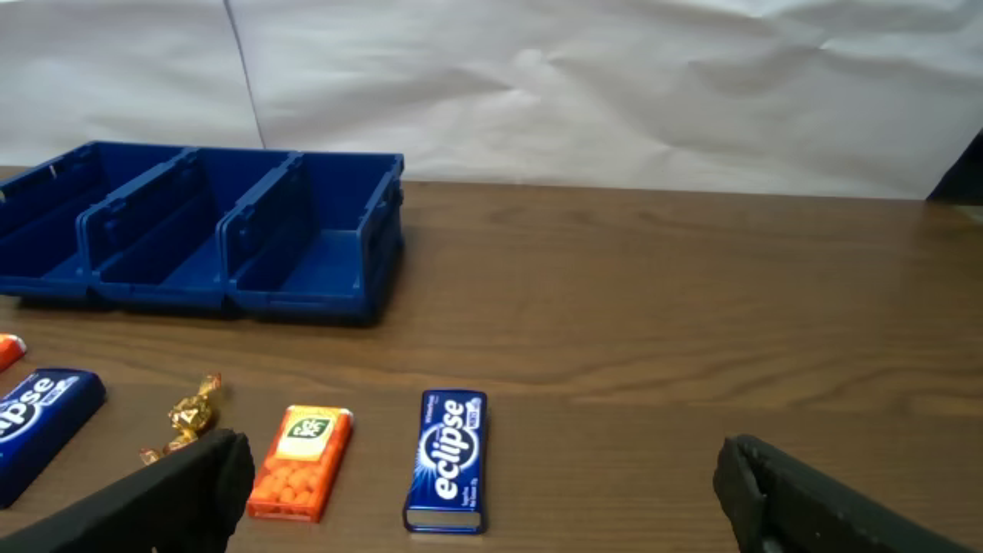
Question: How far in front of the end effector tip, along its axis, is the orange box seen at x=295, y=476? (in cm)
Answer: 10.4

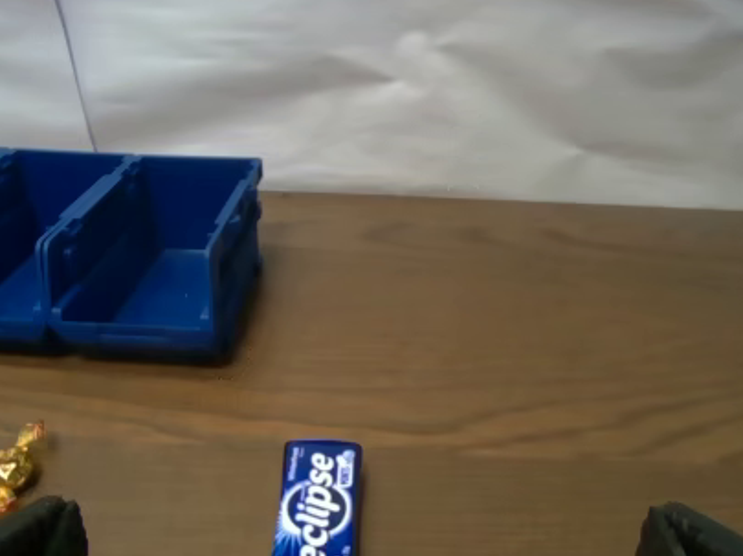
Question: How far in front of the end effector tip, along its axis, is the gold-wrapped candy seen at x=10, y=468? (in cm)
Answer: 14.4

